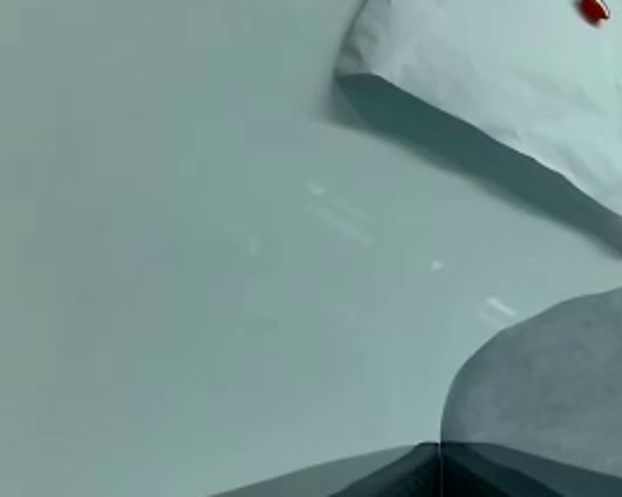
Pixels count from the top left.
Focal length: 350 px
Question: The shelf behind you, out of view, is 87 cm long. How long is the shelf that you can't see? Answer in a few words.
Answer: 87 cm

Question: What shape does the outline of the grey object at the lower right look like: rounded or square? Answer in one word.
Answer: Rounded

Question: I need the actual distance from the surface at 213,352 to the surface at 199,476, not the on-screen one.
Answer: 43 mm

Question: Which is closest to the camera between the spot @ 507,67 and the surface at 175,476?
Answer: The surface at 175,476

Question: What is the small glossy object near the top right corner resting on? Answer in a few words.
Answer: The white cloth-like item

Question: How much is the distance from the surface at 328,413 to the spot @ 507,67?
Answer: 185 mm

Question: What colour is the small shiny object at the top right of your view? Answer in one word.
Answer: Red

